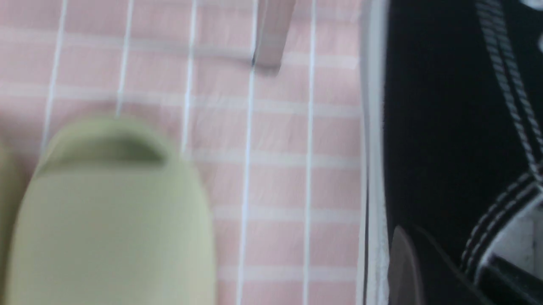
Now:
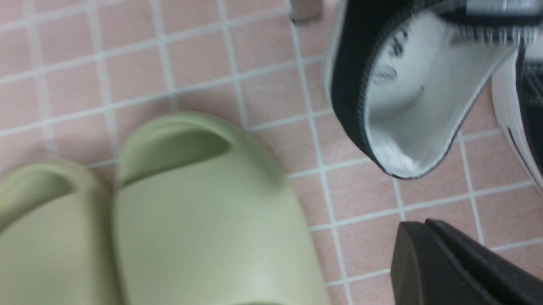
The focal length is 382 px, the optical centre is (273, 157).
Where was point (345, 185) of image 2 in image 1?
[263, 233]
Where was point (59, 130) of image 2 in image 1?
out of view
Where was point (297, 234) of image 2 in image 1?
[207, 263]
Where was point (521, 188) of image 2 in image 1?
hidden
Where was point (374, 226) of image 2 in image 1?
[279, 278]
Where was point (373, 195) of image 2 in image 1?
[285, 248]
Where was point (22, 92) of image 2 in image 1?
out of view
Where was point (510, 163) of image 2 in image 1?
hidden
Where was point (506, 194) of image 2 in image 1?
hidden
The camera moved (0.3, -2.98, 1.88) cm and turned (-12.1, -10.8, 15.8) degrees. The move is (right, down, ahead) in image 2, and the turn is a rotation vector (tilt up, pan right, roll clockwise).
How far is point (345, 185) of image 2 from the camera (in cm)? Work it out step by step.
Same point in image 1: (263, 233)
Lens distortion: small
Without the rotation = (263, 233) rotated by (12.1, 10.8, -15.8) degrees = (344, 143)
Disparity in y = 143 - 185 = -42 px
Pixels from centre = 143 - 157 = -14 px
Depth = (focal length × move down - pixels from centre × move ahead) / disparity = (382 × (-2.98) - (-14) × 1.88) / (-42) = (-1138.36 - (-26.32)) / (-42) = -1112.04 / (-42) = 26.5 cm
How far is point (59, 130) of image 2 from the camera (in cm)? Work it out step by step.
Same point in image 1: out of view, so can't triangulate
Depth ≈ 27.9 cm
